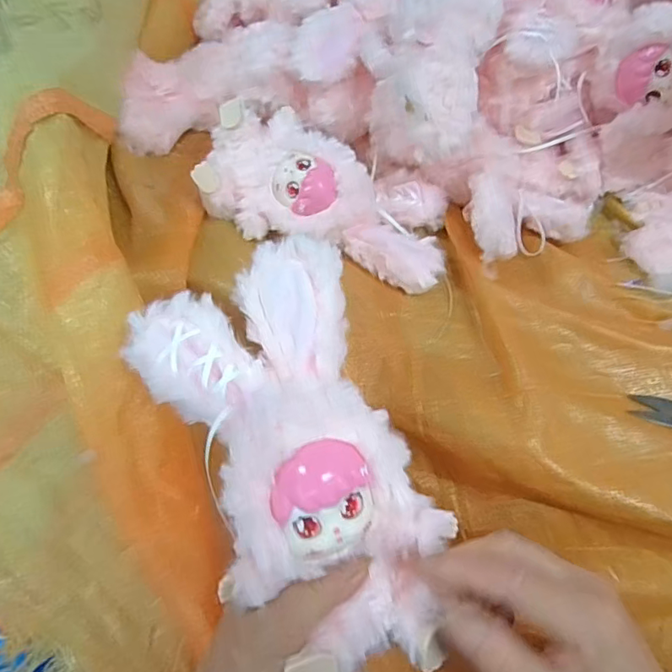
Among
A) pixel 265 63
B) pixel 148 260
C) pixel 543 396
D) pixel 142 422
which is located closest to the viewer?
pixel 142 422

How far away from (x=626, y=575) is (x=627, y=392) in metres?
0.139

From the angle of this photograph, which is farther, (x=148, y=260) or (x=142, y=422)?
(x=148, y=260)

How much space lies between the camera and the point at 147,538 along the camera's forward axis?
12.80 inches

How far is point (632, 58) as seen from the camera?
1.452 feet

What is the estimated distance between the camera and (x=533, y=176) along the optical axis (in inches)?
20.02

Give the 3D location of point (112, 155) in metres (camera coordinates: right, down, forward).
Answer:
(-0.210, -0.170, 0.506)

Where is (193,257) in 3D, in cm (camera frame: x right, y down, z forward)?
(-12.1, -6.7, 45.9)

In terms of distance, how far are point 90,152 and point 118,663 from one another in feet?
1.215

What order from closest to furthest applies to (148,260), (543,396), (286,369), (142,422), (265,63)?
(286,369) < (142,422) < (543,396) < (148,260) < (265,63)

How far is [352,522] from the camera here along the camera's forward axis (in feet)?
0.847

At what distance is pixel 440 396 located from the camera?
391 millimetres

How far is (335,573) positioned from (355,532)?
0.028m

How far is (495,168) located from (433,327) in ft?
0.489

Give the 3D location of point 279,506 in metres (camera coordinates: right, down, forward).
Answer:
(-0.027, 0.081, 0.256)

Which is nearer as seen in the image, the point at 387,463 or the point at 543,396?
the point at 387,463

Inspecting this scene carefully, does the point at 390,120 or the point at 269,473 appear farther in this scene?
the point at 390,120

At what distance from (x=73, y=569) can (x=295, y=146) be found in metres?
0.375

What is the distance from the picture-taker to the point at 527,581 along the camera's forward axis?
234 millimetres

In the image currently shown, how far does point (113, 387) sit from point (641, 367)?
37.2 cm

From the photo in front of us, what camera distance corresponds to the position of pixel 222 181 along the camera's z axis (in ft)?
1.523

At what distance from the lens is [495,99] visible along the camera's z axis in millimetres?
476

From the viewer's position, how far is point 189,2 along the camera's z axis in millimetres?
586
